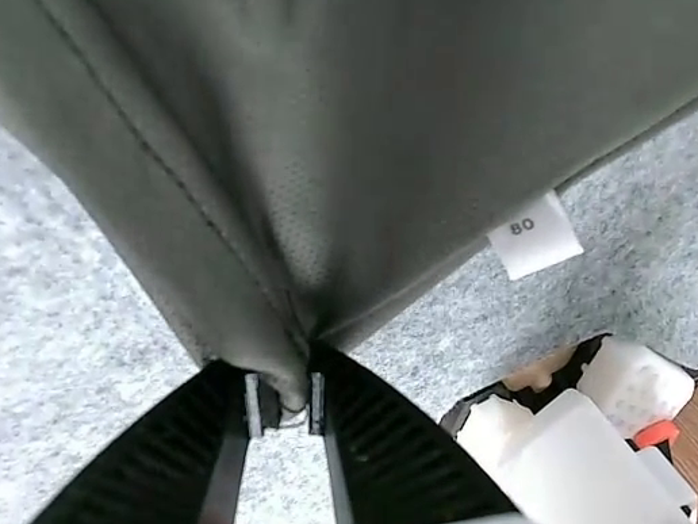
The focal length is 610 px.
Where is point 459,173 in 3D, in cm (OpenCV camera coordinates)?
(2.7, -2.1, 15.0)

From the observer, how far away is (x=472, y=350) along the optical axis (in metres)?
0.205

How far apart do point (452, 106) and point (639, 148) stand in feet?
0.218

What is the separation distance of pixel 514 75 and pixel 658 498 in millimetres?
135

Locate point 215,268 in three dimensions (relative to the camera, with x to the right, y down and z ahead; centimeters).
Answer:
(-2.7, 0.1, 12.4)

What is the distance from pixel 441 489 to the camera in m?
0.087

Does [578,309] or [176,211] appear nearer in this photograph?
[176,211]

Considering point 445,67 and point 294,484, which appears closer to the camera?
point 445,67

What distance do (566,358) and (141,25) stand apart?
0.189 meters

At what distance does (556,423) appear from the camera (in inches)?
8.25

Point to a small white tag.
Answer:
(533, 236)

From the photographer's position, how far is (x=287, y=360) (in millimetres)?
124

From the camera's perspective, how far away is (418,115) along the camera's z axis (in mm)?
138

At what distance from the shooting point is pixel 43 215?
12.2 centimetres

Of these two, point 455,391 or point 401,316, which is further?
point 455,391

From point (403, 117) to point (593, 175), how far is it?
0.068 metres

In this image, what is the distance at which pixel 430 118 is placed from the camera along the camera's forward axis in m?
0.140

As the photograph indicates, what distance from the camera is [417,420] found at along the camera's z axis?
0.103 m
